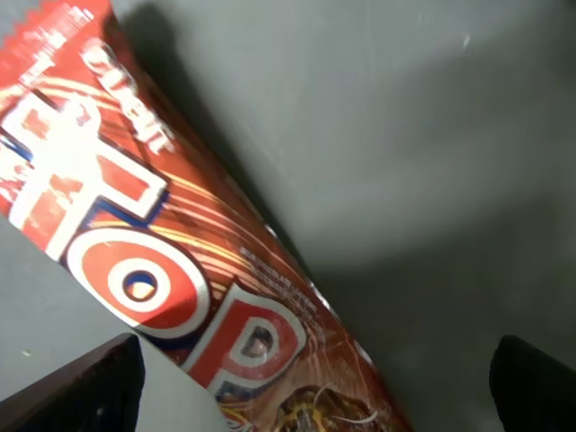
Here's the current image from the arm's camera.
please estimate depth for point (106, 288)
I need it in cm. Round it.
around 9 cm

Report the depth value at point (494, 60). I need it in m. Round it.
around 0.11 m

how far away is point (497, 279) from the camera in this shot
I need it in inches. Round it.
around 5 in

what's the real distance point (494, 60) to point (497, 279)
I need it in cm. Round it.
around 7 cm

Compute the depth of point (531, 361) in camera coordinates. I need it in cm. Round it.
around 8 cm

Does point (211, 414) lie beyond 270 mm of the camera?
no

